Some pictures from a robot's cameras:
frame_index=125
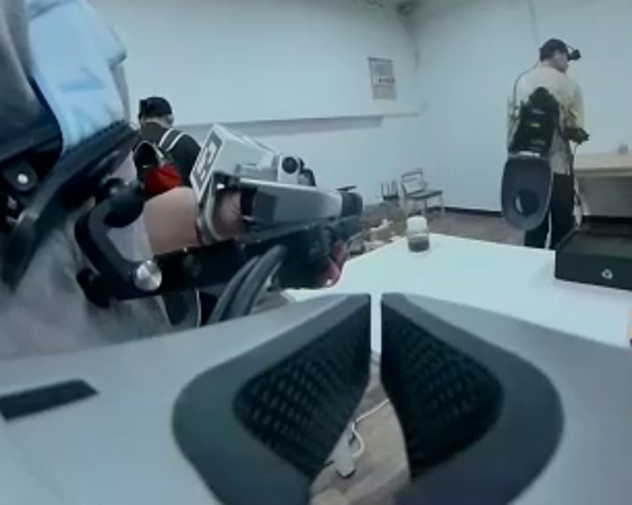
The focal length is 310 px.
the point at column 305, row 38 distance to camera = 2.80 meters
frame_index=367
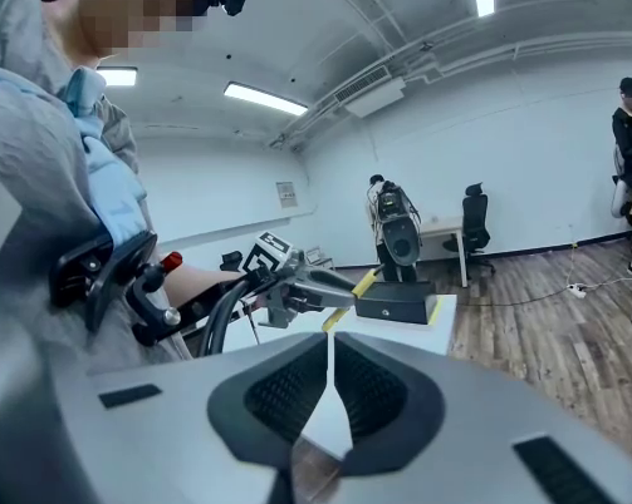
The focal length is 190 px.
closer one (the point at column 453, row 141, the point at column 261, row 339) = the point at column 261, row 339
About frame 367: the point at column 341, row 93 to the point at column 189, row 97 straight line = 2.14 meters
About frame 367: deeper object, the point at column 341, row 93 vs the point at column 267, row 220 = the point at column 267, row 220
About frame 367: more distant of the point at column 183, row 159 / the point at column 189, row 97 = the point at column 183, row 159
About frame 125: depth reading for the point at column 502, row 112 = 2.86 meters
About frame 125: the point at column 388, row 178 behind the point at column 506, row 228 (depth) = 0.81 meters
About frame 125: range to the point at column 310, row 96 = 3.01 meters
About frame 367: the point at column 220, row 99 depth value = 2.13 meters
